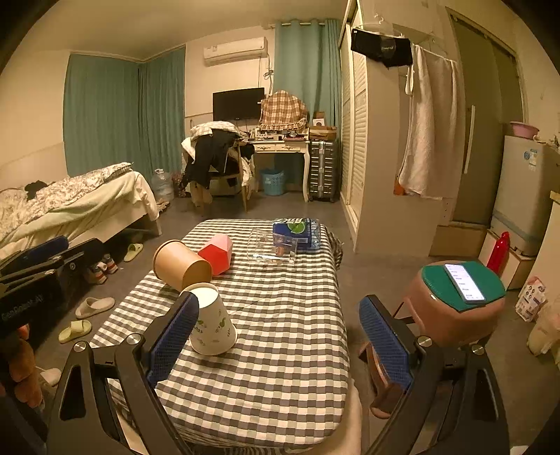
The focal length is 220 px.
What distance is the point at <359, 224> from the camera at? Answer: 135cm.
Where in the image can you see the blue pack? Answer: <298, 230>
